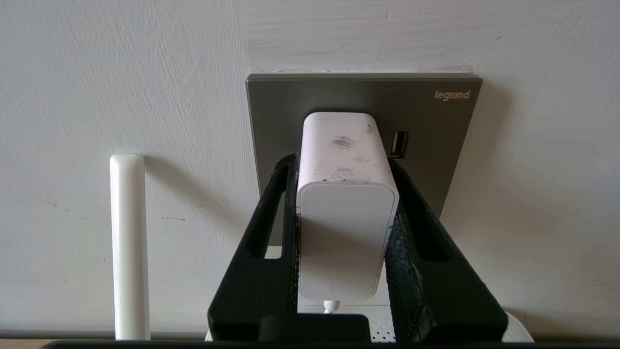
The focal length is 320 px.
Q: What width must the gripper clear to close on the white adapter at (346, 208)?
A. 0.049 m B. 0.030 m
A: B. 0.030 m
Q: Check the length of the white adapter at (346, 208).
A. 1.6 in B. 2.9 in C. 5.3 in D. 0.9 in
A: B. 2.9 in
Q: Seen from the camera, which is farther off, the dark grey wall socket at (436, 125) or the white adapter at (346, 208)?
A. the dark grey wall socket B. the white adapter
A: A. the dark grey wall socket
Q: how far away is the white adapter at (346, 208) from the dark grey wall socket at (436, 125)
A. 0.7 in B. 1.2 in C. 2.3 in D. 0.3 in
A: C. 2.3 in
